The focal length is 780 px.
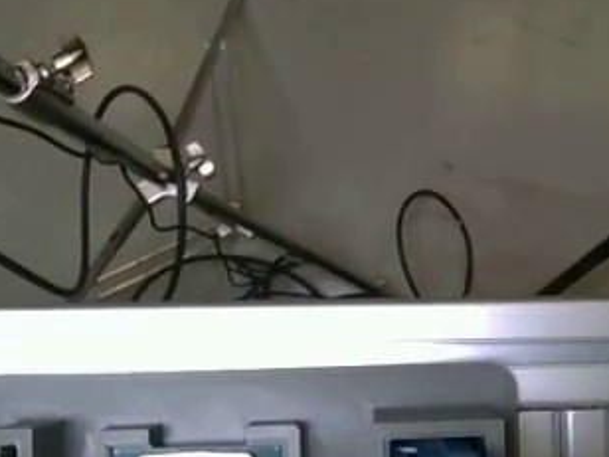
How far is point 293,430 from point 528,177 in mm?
913

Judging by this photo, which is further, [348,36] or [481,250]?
[348,36]

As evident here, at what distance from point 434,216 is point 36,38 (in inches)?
24.19

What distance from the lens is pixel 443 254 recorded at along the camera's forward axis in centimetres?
108.7

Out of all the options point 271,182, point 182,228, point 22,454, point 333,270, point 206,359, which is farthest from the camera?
point 271,182

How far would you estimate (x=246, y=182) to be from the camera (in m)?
1.129

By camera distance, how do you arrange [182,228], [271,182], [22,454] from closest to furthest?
[22,454], [182,228], [271,182]

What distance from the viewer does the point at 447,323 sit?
0.261m

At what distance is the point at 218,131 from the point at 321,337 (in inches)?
35.68

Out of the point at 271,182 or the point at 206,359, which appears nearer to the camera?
the point at 206,359

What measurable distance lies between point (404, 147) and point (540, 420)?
2.898 ft

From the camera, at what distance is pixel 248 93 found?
1.151m

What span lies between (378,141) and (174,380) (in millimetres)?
888

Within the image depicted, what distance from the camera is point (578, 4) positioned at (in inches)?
44.32

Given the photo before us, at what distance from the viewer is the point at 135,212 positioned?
0.790 m

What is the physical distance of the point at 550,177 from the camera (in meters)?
1.089

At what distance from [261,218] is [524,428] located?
87.7 centimetres

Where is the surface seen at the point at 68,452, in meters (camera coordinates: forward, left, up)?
(0.263, 0.077, -0.073)

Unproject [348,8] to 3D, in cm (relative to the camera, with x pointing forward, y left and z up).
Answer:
(115.8, -6.8, 31.3)

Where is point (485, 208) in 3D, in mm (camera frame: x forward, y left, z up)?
(1090, -257, 29)

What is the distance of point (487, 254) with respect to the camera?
107.9 cm

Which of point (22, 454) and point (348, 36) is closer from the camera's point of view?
point (22, 454)

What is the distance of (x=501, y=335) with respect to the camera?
0.259 m
